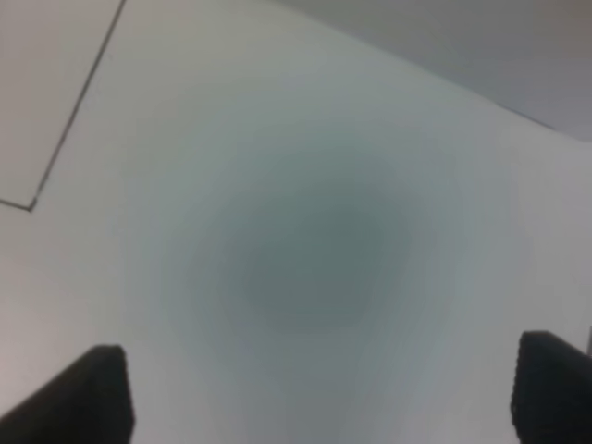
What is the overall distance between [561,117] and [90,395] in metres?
0.50

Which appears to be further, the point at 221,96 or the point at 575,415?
the point at 221,96

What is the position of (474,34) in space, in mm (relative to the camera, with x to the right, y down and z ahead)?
(146, -154, 455)

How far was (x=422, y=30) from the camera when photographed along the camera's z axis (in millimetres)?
465

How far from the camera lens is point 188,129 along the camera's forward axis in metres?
0.42

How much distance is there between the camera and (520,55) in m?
0.46

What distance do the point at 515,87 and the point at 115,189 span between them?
0.34 meters

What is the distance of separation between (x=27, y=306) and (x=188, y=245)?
0.11m

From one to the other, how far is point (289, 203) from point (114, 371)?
0.33 m

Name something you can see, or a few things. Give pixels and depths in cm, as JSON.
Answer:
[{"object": "drawn rectangle", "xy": [33, 206], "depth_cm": 38.8}]

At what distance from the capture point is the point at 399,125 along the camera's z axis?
0.47 meters

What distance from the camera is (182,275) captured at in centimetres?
40.9

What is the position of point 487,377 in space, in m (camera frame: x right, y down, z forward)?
(0.161, 0.126, 0.467)

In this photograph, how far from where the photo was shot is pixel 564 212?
20.05 inches

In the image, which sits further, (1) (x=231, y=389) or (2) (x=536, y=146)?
(2) (x=536, y=146)

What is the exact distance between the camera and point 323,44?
46.5 centimetres

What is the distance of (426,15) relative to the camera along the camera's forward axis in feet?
1.49

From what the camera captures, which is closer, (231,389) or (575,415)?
(575,415)
